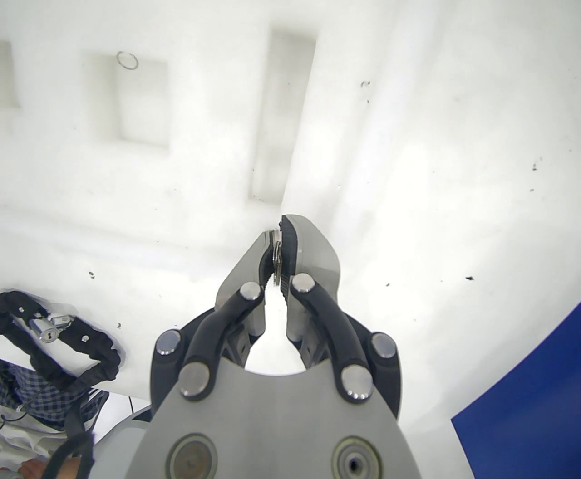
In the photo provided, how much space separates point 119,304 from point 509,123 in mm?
393

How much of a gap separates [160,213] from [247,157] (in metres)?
0.088

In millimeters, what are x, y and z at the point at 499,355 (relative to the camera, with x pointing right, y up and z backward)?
(275, -161, -250)

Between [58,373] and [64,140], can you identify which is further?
[58,373]

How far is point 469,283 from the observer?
19.9 centimetres

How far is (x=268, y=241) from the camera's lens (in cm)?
11.9

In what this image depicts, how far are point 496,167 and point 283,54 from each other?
0.167 m

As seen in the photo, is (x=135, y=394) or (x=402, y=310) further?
(x=135, y=394)

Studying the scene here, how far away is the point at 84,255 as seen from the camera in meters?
0.210

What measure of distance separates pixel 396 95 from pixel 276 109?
0.237 feet

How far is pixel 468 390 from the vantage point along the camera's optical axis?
29.3cm

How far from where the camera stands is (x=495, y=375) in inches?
10.74

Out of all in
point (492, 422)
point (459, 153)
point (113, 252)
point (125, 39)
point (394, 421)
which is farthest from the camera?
point (492, 422)

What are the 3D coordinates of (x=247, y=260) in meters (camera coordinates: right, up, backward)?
(-0.019, -0.015, -0.107)

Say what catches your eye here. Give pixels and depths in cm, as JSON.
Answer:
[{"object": "key", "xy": [277, 259], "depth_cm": 12.1}]

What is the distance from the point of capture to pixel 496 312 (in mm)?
215

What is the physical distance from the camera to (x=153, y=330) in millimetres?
261

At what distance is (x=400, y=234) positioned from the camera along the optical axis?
17.9 centimetres
